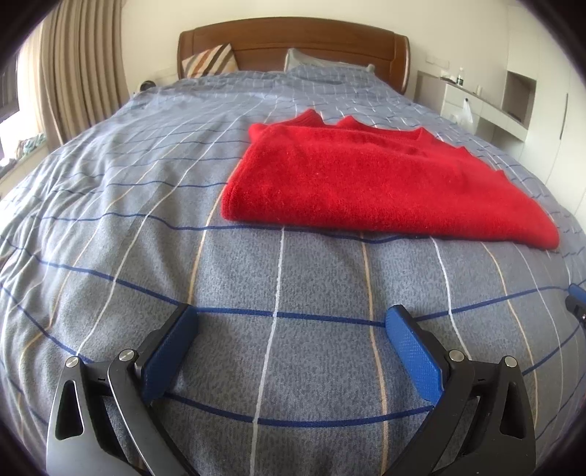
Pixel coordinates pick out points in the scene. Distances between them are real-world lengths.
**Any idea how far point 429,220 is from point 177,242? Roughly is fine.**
From point 429,220 to point 177,242 it is 16 centimeters.

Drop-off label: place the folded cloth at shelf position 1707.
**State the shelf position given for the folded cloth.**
The folded cloth goes at shelf position 1707.

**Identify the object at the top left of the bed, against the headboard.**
It is a striped cushion.

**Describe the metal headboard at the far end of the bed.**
It's brown wood, not metal.

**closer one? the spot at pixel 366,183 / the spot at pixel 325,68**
Comparing how far the spot at pixel 366,183 and the spot at pixel 325,68 are from the camera, the nearer is the spot at pixel 366,183.

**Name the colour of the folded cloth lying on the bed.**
The folded cloth is red.

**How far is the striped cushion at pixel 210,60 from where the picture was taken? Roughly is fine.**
The distance from the camera to the striped cushion at pixel 210,60 is 117 centimeters.

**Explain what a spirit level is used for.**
A spirit level is used to check whether a surface is perfectly horizontal or vertical.

